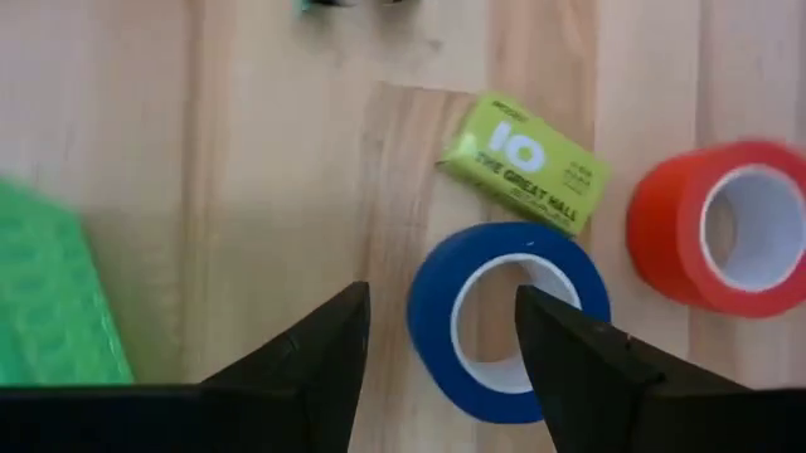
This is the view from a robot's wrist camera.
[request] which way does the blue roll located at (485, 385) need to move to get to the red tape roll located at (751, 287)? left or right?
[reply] right
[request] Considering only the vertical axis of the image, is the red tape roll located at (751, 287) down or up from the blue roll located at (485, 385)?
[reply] up
